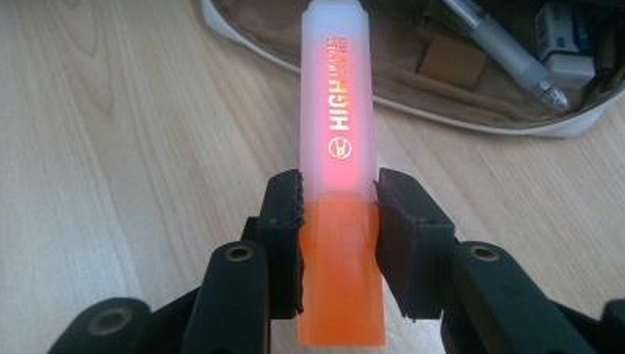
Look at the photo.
Query: Is the spot at pixel [254, 127] at a shallower depth than the spot at pixel [389, 201]? Return a boolean.
Result: False
Query: Give the depth of the spot at pixel [401, 329] relative to the camera. [cm] Round it.
Result: 13 cm.
Query: Kindly provide the distance between the spot at pixel [163, 97] and the spot at pixel [401, 329]. [cm] Round it.
Result: 15 cm.
Query: Quick one: depth of the spot at pixel [500, 185], in cm? Round it.
Result: 15 cm.
Query: How far do you reckon the spot at pixel [500, 185] is from the spot at pixel [115, 151], in cm? Round it.
Result: 18 cm.
